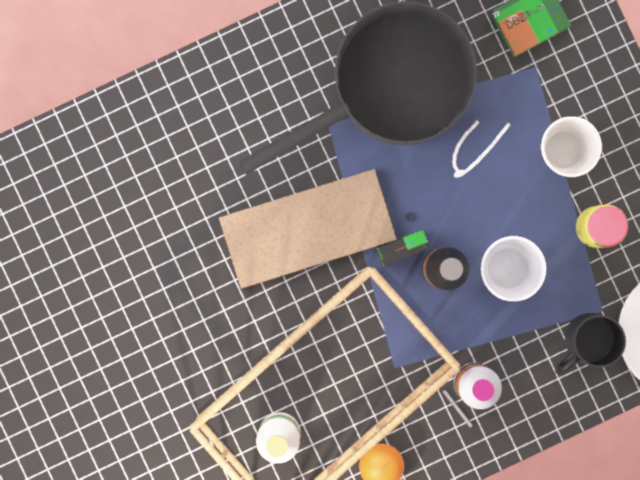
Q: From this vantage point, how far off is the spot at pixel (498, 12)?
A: 320 centimeters
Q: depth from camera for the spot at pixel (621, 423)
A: 392 centimeters
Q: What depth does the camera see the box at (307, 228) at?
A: 319 centimeters
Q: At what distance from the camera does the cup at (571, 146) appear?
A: 322 centimeters
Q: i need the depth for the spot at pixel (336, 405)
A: 323 centimeters
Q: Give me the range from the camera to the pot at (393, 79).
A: 322 centimeters
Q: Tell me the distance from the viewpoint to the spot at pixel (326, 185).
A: 319 centimeters
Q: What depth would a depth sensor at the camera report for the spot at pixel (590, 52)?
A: 323 centimeters
